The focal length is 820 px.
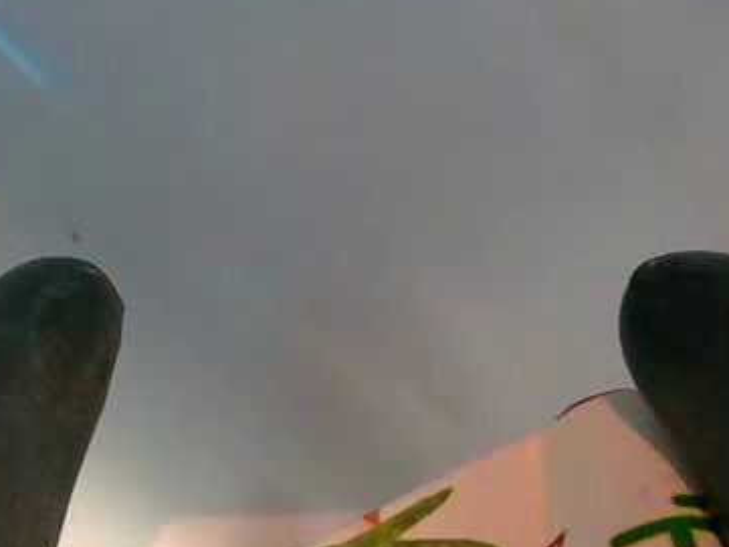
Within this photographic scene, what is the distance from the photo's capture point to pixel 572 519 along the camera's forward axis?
0.098m

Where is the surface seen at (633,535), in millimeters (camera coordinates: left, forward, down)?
(-28, 90, 28)

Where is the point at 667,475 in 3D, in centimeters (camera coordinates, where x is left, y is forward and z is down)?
(-3.3, 9.3, 2.2)

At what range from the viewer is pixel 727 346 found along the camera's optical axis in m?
0.084

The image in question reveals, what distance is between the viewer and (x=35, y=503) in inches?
2.82

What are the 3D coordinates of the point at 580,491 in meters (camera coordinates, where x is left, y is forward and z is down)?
(-0.025, 0.099, 0.025)

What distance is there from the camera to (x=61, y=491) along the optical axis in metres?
0.080

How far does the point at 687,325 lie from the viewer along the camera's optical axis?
0.091 m

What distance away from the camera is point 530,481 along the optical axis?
107 millimetres

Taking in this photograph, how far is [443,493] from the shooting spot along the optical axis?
122mm

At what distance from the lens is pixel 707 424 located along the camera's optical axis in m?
0.088

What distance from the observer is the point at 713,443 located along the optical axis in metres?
0.087
